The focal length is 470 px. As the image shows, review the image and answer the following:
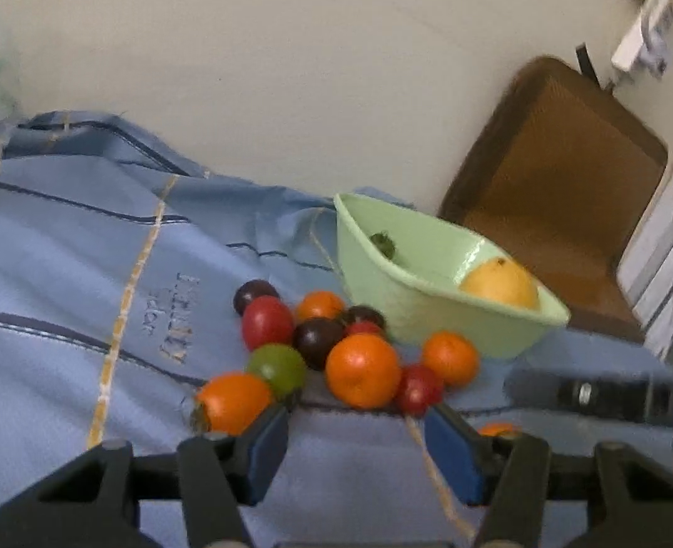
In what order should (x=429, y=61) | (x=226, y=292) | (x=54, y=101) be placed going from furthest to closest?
(x=429, y=61) → (x=54, y=101) → (x=226, y=292)

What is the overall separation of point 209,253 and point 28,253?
0.126 metres

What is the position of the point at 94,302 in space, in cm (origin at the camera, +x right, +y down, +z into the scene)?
(-12.9, 1.4, 22.4)

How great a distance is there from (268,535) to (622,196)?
25.72 inches

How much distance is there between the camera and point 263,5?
14.26 inches

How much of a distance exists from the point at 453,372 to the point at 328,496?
121mm

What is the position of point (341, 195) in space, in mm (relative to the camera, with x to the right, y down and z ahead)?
(4, -68, 402)

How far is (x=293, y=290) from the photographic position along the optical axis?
31.9 cm

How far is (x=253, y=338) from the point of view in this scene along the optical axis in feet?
0.772

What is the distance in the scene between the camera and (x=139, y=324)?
224mm

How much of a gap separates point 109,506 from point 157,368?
0.472 ft

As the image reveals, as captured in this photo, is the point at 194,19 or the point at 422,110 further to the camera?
the point at 422,110

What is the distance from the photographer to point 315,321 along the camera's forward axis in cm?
25.1

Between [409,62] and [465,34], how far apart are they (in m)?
0.069

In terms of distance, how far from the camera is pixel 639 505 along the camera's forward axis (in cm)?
5.9

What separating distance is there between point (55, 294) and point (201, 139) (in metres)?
0.244

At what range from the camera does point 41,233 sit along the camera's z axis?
0.257 metres

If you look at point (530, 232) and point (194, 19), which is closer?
point (194, 19)

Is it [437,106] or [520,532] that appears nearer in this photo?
[520,532]

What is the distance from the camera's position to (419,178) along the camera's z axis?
0.505 metres

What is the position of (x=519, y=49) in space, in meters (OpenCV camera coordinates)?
(0.197, -0.251, 0.443)

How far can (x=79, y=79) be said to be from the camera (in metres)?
0.347

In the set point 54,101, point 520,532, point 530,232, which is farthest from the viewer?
point 530,232
